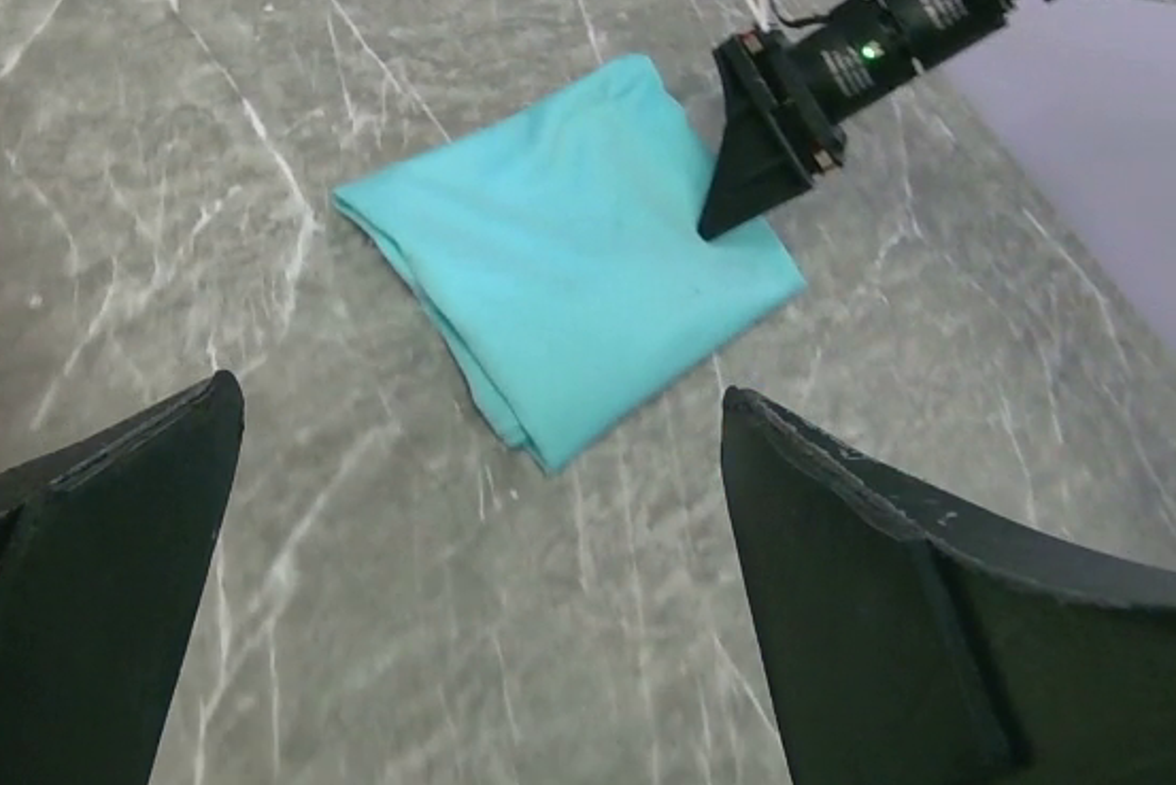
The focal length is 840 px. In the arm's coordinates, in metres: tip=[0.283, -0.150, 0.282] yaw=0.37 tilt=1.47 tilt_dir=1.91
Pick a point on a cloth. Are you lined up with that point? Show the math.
Cloth: at (541, 235)
Going straight down, the gripper lands at: (303, 663)
Error right in the image ≈ 0.099 m
Error up in the image ≈ 0.237 m
Image right, in the arm's axes = (cos(yaw), sin(yaw)) = (cos(0.37), sin(0.37)) = (0.932, 0.362)
Image up, in the arm's axes = (-sin(yaw), cos(yaw)) = (-0.362, 0.932)
Move = error right × image right + error up × image up = 0.099 × (0.932, 0.362) + 0.237 × (-0.362, 0.932) = (0.006, 0.257) m
New position = tip + move = (0.283, -0.150) + (0.006, 0.257) = (0.289, 0.107) m
Distance to move = √(0.006² + 0.257²) = 0.257 m
Lined up (within 0.02 m)? 0.257 ≥ 0.02, so no
